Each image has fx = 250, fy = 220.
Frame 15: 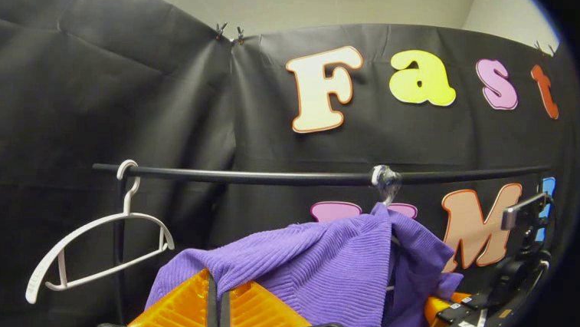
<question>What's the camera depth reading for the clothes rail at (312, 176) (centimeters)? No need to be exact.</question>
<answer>approximately 29 centimetres</answer>
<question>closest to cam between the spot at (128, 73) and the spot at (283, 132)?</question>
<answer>the spot at (128, 73)</answer>
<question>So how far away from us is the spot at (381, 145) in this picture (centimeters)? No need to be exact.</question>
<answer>approximately 67 centimetres</answer>
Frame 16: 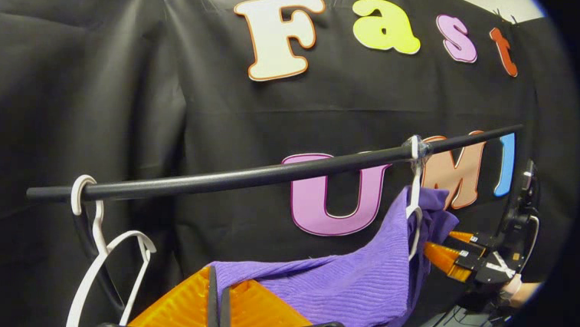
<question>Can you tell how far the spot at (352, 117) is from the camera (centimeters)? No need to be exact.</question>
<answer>approximately 64 centimetres</answer>
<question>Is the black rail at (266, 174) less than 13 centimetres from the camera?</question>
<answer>nope</answer>
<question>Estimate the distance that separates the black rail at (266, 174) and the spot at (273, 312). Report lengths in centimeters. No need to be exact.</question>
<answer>approximately 13 centimetres</answer>
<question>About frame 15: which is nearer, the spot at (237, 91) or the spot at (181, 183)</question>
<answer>the spot at (181, 183)</answer>
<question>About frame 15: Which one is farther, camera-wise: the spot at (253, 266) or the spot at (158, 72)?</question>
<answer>the spot at (158, 72)</answer>
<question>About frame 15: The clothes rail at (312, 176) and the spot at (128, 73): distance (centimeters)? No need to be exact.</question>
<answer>approximately 54 centimetres</answer>
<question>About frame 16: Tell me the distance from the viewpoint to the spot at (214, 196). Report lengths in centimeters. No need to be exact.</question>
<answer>approximately 66 centimetres</answer>
